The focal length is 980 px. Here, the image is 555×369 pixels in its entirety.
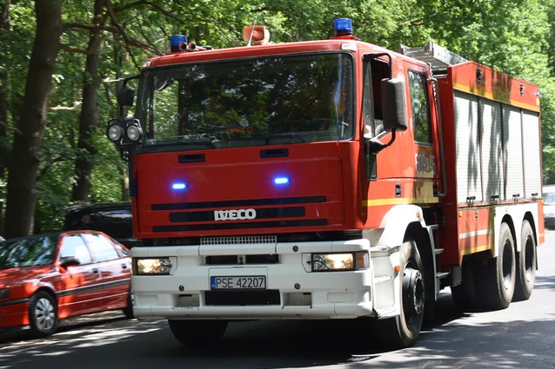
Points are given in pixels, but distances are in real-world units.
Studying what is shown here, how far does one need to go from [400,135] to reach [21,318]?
576 cm

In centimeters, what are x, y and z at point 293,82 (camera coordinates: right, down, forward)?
(16, -100, 956)

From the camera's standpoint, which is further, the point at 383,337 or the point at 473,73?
the point at 473,73

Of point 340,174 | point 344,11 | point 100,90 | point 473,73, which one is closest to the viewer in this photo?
point 340,174

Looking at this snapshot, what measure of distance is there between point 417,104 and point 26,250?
21.4ft

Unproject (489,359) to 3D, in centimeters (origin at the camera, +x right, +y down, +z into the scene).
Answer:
(204, 169, 932)

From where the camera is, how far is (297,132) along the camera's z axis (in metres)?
9.40

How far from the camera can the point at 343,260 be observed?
928 cm

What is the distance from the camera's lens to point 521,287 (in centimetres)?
1445

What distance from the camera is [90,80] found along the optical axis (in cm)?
2423

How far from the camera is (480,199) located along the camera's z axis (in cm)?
1262

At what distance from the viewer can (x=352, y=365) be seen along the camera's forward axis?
9.35m

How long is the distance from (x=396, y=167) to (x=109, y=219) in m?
9.89

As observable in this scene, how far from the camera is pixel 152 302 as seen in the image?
9964mm

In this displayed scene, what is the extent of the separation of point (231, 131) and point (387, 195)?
5.53ft

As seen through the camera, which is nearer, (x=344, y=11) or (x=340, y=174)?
(x=340, y=174)

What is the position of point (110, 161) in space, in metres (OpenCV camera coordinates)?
(-4.42, -0.62, 26.01)

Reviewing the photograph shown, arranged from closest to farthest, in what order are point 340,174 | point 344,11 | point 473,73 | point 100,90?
point 340,174 → point 473,73 → point 344,11 → point 100,90

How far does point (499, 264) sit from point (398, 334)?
12.3 ft

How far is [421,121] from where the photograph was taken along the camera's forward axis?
11116 mm

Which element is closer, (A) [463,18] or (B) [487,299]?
(B) [487,299]

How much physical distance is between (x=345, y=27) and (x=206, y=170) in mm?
2080

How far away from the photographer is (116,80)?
83.2 feet
